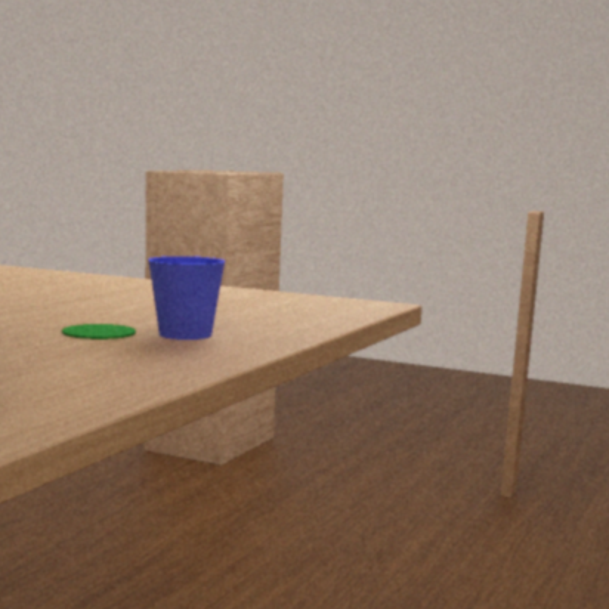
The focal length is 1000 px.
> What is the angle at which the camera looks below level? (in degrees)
8
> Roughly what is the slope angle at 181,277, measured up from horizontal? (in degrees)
81
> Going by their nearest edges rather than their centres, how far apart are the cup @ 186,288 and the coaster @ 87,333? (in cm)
3
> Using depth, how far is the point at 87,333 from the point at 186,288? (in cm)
13
